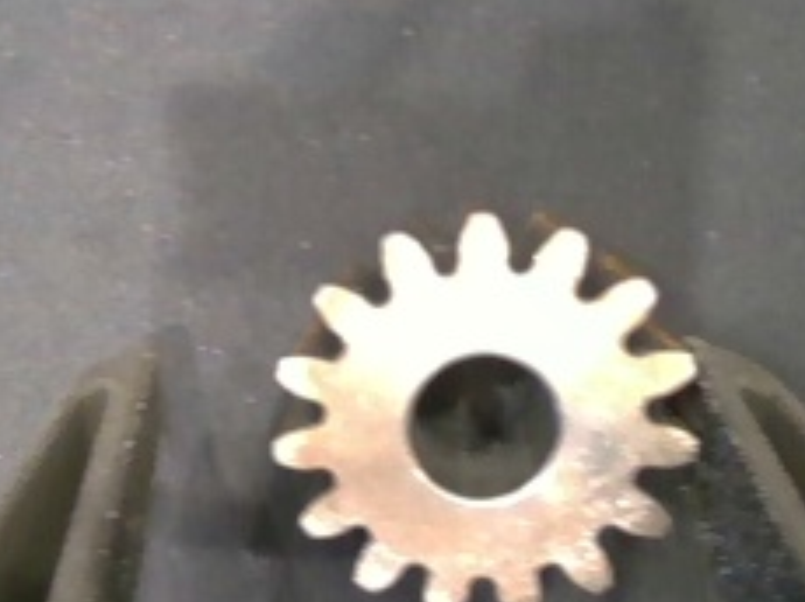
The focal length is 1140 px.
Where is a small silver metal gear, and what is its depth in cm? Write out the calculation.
Location: (484, 316)
Endpoints: (486, 215), (486, 579)
Apparent size = 579 - 215 = 364 px
Physical size ≈ 3.7 cm
Distance from the camera = focal length · physical size / apparent size = 1140 · 3.7 / 364 = 11.6 cm
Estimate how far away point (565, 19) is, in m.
0.12
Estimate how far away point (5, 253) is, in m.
0.14
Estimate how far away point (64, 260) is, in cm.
13.7
